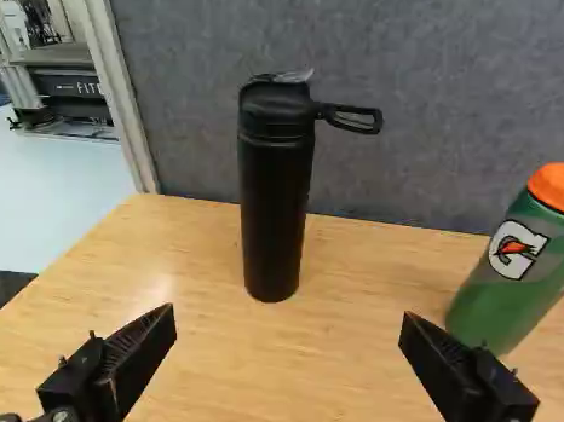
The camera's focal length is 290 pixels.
<question>What's the depth of the spot at (397, 418) in this frame?</question>
<answer>0.256 m</answer>
<question>I want to know how far the green bottle at pixel (536, 281) is from the camera.</question>
<answer>0.241 m</answer>
<question>Is it the case that the spot at (260, 59) lies farther from the camera than the spot at (264, 336)? Answer yes or no.</question>
<answer>Yes</answer>
<question>Give me the direct distance from the green bottle at pixel (536, 281) to the spot at (78, 221).</question>
<answer>2.015 m</answer>
<question>Distance of the spot at (264, 336) relative to the spot at (260, 59)?</question>
<answer>0.393 m</answer>
<question>Between the spot at (78, 221) and the spot at (413, 399), which is further from where the shot was taken?</question>
<answer>The spot at (78, 221)</answer>
<question>What distance separates the spot at (55, 3) from the spot at (156, 406)?</question>
<answer>7.171 m</answer>
